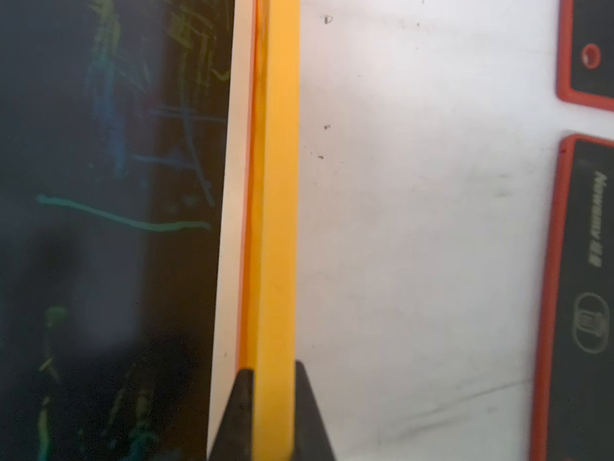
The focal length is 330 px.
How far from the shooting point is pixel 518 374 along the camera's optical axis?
143mm

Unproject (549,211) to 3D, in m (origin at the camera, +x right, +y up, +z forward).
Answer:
(0.099, 0.008, 0.152)

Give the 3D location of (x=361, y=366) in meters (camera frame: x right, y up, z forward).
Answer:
(0.020, -0.049, 0.138)

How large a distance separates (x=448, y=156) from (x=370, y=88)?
0.145 ft

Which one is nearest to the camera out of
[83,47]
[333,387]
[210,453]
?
[210,453]

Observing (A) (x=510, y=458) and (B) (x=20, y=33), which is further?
(A) (x=510, y=458)

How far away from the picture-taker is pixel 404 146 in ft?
0.492

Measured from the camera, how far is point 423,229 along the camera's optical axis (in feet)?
0.481

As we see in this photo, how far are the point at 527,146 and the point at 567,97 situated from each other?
2.7cm

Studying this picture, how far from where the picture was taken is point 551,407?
5.58 inches

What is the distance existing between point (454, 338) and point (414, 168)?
6.6 centimetres

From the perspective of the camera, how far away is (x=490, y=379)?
5.60 inches

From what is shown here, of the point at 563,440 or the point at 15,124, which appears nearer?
the point at 15,124

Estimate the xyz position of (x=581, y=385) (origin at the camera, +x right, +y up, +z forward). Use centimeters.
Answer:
(10.1, -5.3, 14.4)

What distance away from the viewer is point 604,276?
150 millimetres

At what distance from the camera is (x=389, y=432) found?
0.447 feet

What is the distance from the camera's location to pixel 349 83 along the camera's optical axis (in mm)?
151

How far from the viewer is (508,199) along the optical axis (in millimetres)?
151

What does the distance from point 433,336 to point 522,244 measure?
51mm

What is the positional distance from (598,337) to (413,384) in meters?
0.072

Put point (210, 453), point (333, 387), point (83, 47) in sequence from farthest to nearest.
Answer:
point (333, 387), point (83, 47), point (210, 453)

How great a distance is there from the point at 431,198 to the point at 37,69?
15.2 cm

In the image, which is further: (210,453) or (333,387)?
(333,387)
